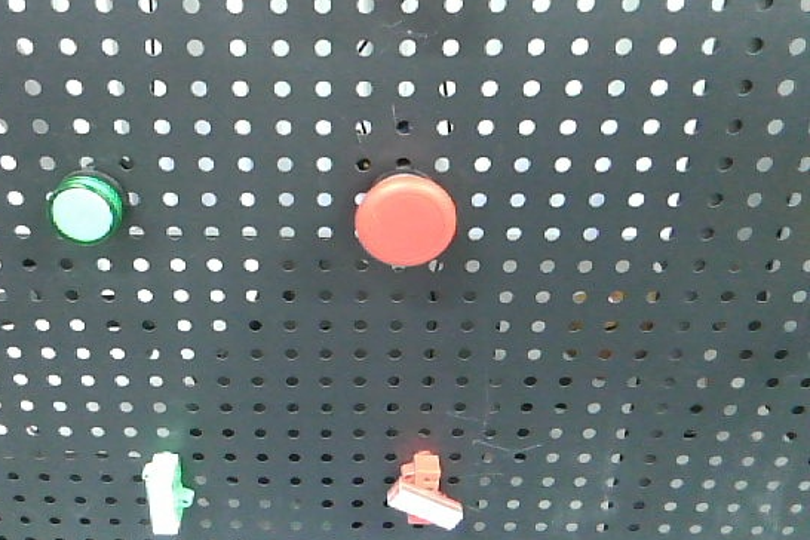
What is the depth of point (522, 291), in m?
0.32
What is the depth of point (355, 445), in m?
0.36
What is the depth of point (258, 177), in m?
0.30
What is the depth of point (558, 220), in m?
0.30
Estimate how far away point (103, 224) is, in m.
0.29
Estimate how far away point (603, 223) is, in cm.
30.4
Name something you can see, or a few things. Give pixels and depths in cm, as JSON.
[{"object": "green round push button", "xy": [82, 208], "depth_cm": 28.7}, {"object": "black perforated pegboard panel", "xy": [604, 355], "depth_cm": 33.4}]
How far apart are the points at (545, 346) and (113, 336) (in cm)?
19.6
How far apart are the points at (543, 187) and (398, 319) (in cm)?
8.5
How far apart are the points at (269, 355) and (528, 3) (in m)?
0.19
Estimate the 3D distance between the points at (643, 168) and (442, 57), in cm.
9.5
